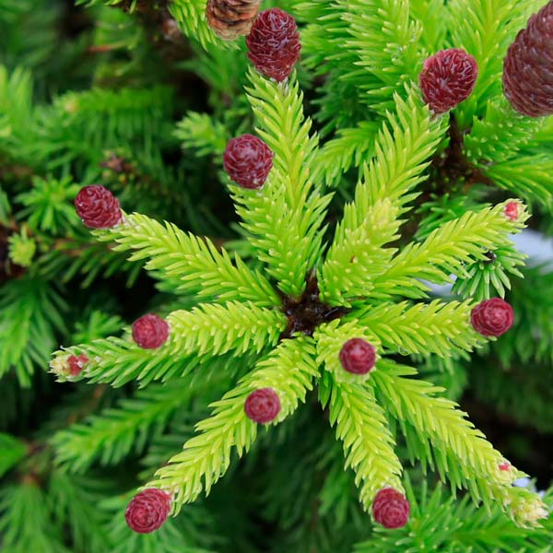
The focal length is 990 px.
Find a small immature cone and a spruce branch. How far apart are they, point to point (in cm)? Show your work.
Small immature cone: pixel (274, 43), depth ≈ 25.1 cm
Spruce branch: pixel (283, 186), depth ≈ 25.9 cm
Difference in the image plane ≈ 3.6 cm
Depth difference = 25.9 - 25.1 = 0.8 cm
Distance = sqrt(difference in the image plane^2 + depth difference^2) = sqrt(3.6^2 + 0.8^2) = 3.7 cm
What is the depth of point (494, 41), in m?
0.274
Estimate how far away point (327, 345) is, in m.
0.256
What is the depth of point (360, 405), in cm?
25.7
